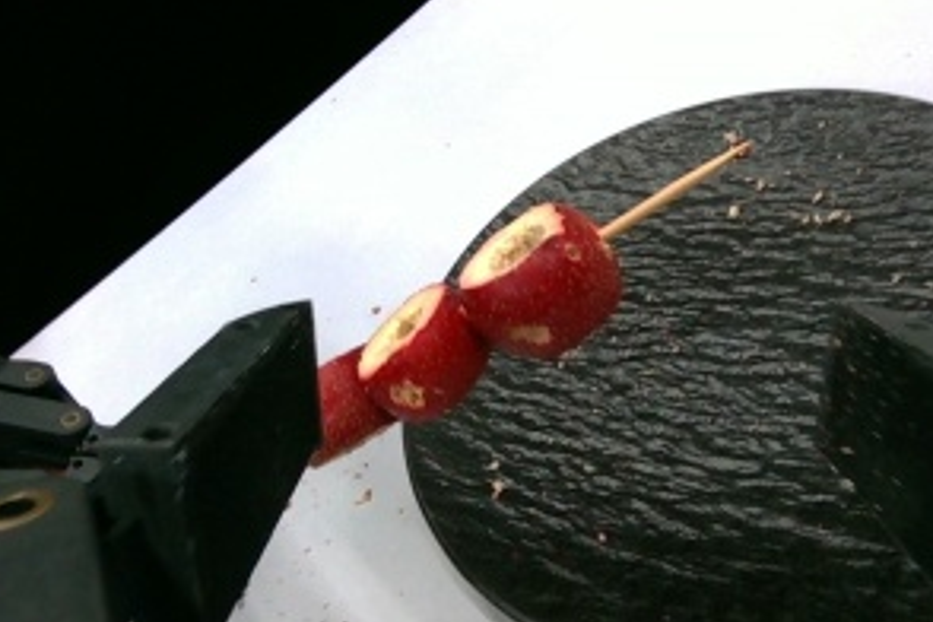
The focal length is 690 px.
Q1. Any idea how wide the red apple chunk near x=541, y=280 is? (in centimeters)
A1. 3.0 centimeters

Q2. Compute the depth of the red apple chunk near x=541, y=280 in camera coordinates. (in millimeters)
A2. 130 millimeters

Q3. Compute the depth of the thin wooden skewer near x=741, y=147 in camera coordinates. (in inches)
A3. 10.0 inches

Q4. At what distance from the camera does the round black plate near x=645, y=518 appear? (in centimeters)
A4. 18.5 centimeters

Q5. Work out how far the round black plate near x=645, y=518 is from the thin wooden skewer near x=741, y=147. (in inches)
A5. 5.6 inches

